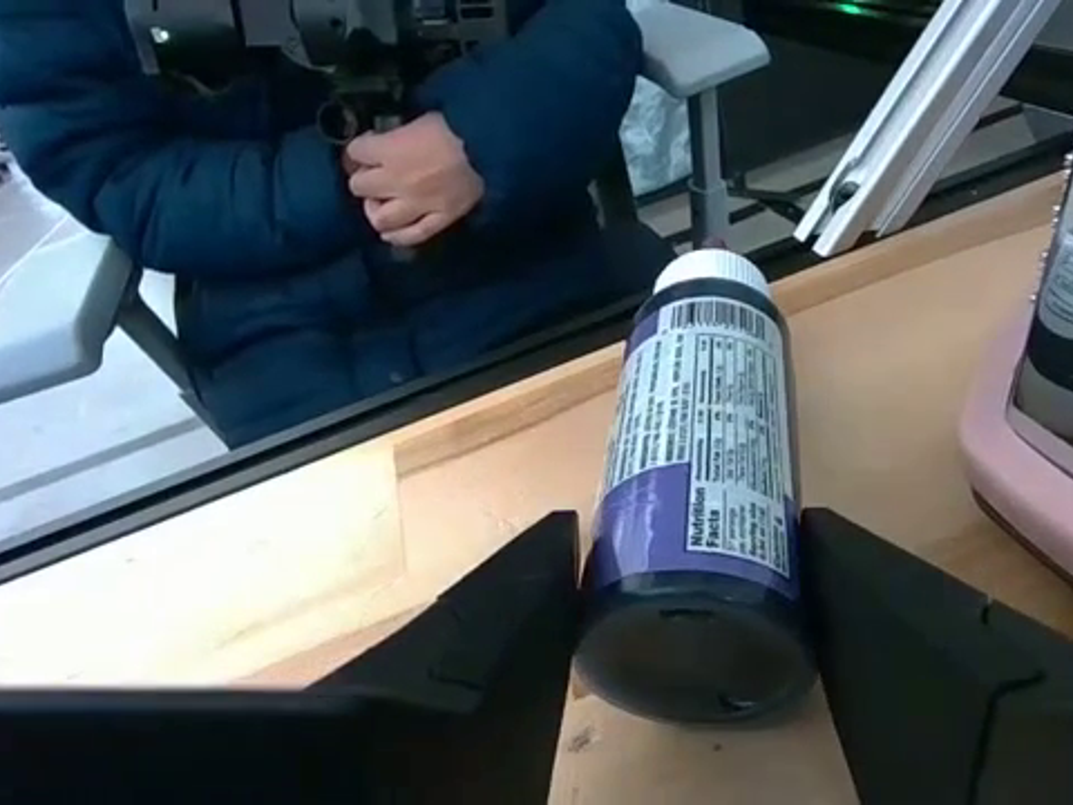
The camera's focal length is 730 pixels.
**How wide does the hand have to open to take the purple bottle at x=694, y=484?
A: 17 mm
B: 50 mm
C: 29 mm**
C

**The purple bottle at x=694, y=484 and the person at x=309, y=182: which is further from the camera?
A: the person
B: the purple bottle**
A

**Estimate, in the real 3D scene, the distance from the purple bottle at x=694, y=484 to the person at x=309, y=182.
A: 556 mm
B: 310 mm
C: 96 mm
D: 172 mm**
A

